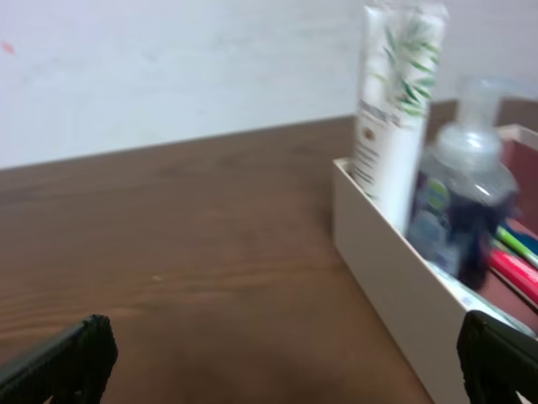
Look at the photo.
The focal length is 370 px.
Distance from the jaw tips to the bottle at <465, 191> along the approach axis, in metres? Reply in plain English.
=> Roughly 0.160 meters ahead of the tips.
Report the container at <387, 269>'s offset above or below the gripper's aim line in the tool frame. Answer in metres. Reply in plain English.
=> It's 0.079 meters down.
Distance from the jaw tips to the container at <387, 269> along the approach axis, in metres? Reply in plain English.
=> Roughly 0.134 meters ahead of the tips.
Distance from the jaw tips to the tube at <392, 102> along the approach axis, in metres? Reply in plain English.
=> Roughly 0.172 meters ahead of the tips.
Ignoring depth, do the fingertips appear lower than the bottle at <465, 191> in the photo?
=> Yes.
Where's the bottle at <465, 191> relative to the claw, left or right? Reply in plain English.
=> I'd say right.
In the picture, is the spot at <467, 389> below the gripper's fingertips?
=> Yes.
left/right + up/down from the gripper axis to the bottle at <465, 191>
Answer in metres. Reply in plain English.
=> The gripper should go 0.131 meters right and 0.032 meters down.
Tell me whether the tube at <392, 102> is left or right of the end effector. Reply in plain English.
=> I'd say right.
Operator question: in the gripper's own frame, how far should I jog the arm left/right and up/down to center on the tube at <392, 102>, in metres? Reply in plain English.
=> To line the gripper up with the tube at <392, 102> in its own frame, it should move 0.076 meters right and 0.026 meters up.
